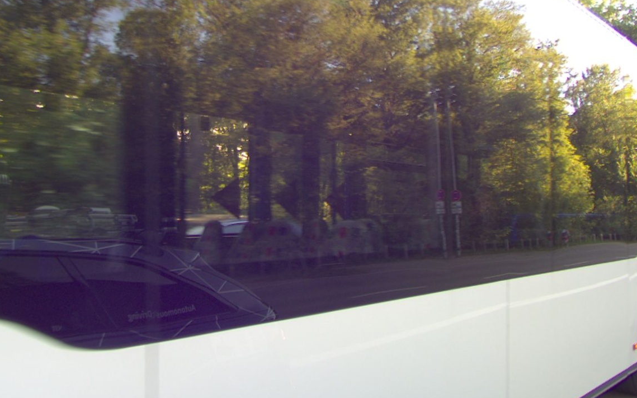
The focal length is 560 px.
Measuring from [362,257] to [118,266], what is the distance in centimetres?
177

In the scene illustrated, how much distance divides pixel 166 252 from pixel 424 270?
3.32 meters

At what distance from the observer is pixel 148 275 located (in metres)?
3.86

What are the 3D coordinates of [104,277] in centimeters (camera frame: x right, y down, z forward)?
(-152, 54, 378)

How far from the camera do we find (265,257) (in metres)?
4.11

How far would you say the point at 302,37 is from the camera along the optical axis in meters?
1.79

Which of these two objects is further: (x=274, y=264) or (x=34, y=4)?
(x=274, y=264)

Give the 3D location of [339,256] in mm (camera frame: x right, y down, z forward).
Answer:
(193, 573, 5738)

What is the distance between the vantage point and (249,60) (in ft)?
5.56

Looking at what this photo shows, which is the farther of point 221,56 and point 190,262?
point 190,262

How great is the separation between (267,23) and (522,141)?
749 cm

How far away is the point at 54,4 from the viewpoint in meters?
1.15

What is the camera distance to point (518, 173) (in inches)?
362

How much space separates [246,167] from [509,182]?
7570 millimetres

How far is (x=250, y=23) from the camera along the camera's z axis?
5.38 ft

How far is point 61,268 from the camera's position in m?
3.50

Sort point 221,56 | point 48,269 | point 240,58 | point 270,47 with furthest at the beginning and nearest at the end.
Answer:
1. point 48,269
2. point 240,58
3. point 270,47
4. point 221,56

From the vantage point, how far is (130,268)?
393 cm

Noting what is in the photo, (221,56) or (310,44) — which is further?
(310,44)

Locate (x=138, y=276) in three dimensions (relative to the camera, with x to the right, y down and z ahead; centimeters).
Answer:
(-131, 55, 391)

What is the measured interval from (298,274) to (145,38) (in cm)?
350

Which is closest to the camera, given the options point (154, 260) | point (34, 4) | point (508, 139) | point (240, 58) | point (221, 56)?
point (34, 4)

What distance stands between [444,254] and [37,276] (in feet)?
13.8
